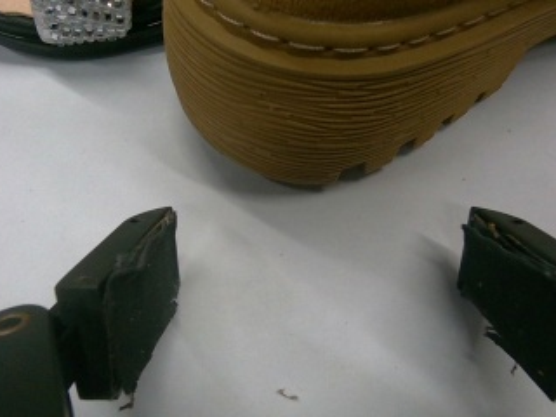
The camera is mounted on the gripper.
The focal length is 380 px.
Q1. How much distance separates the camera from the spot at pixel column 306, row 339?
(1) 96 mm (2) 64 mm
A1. 1

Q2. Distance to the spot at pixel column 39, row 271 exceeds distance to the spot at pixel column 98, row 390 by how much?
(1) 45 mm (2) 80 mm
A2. 1

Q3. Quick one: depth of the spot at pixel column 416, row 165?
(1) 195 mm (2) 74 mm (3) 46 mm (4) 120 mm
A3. 4

